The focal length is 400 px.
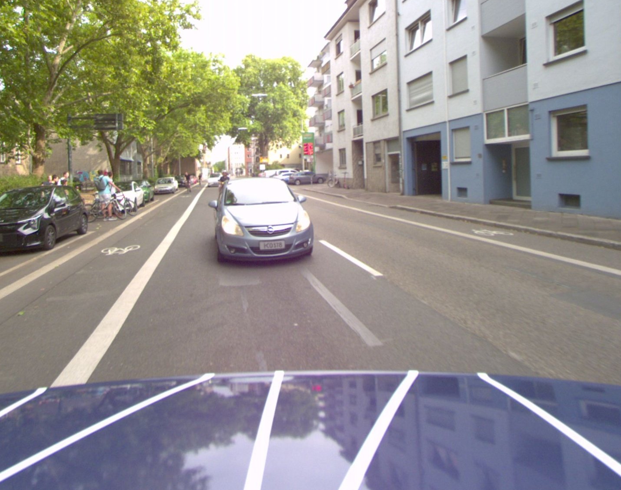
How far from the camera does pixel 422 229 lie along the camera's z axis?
1142 cm

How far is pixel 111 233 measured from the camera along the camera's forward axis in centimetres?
1191

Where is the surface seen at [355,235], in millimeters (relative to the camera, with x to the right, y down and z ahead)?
(1119, -279, 10261)

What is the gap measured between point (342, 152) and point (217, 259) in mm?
25513

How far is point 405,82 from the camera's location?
1932 cm

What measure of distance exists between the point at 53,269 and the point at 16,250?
4.77 feet

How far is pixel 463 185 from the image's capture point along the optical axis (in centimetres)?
1605

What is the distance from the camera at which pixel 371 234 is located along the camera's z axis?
10454mm

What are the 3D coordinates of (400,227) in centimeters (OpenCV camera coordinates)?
(256, -54, 1170)

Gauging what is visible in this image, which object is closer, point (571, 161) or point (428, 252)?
point (428, 252)

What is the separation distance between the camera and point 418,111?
1856 cm

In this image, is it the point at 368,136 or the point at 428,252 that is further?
the point at 368,136

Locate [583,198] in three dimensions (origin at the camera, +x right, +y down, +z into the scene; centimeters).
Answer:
(720, -130, 1104)

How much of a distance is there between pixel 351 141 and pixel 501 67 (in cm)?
1424

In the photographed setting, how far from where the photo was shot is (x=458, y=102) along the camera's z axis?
15543 mm

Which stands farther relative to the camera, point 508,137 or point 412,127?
point 412,127

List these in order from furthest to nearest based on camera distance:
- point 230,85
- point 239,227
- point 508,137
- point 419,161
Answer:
point 230,85
point 419,161
point 508,137
point 239,227

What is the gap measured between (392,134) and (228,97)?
18483mm

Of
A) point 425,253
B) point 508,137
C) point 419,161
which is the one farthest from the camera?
point 419,161

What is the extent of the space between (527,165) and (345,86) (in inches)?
665

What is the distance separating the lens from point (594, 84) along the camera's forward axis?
10060 mm

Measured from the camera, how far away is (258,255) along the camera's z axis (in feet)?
20.6

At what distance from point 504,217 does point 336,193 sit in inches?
550
